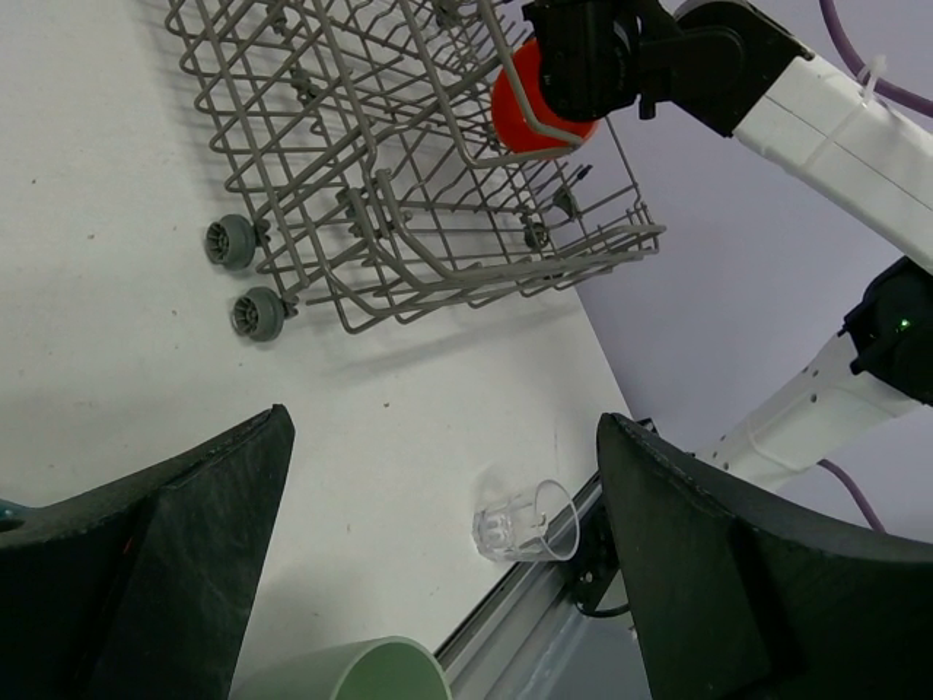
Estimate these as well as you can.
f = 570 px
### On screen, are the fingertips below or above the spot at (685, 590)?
above

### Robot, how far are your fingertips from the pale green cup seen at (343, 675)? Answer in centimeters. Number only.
14.7

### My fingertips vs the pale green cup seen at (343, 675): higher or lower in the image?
higher

